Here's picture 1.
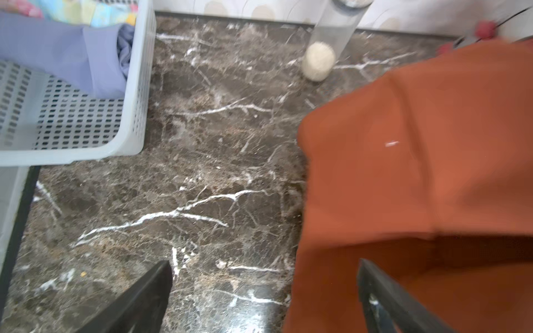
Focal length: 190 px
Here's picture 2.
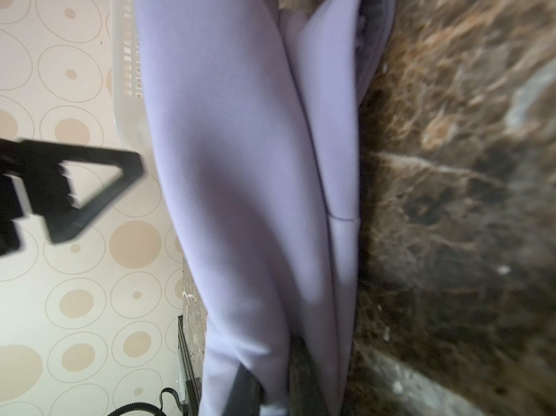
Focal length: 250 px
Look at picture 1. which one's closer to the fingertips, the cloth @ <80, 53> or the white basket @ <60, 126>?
the cloth
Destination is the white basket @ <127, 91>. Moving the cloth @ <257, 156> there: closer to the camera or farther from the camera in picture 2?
farther
